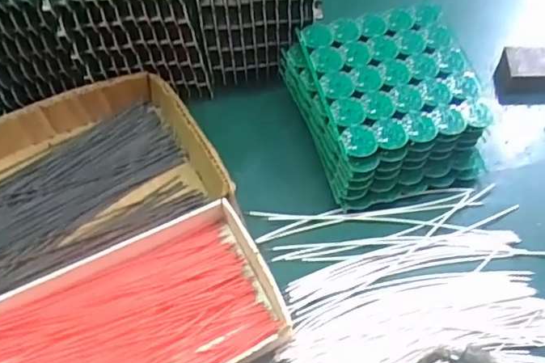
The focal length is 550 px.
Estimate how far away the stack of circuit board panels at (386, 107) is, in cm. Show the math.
Edges: (306, 126), (479, 81)
Actual size ~ 11.4 cm
Apparent size = sqrt((479 - 306)**2 + (126 - 81)**2) = 179 px
Distance from the camera = focal length * actual size / apparent size = 550 * 11.4 / 179 = 35.0 cm
